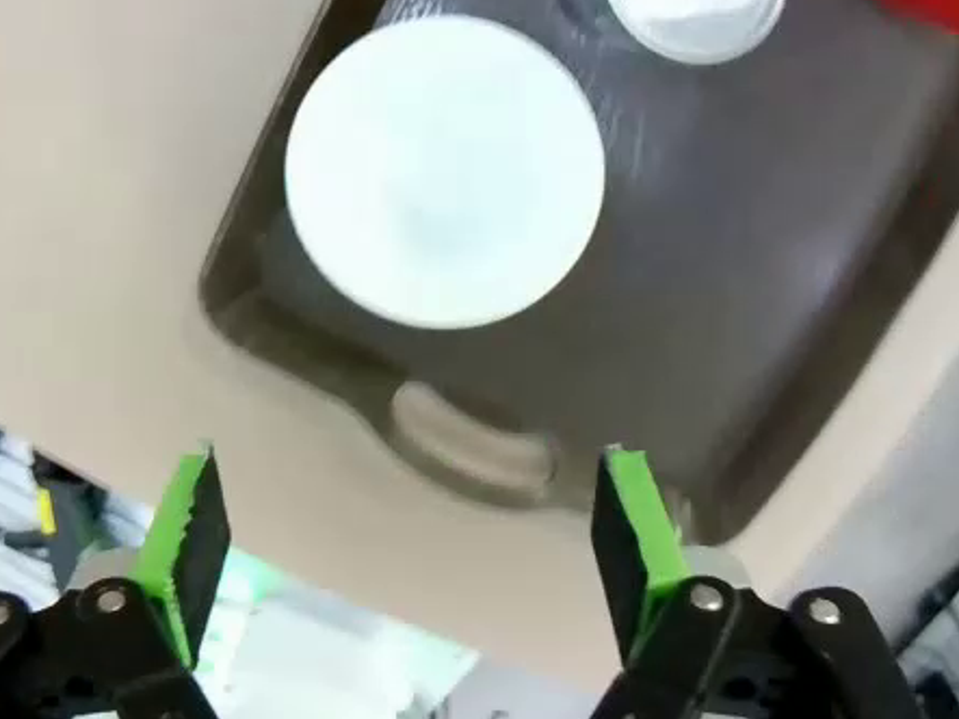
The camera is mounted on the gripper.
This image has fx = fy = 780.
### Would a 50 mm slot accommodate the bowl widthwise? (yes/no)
No

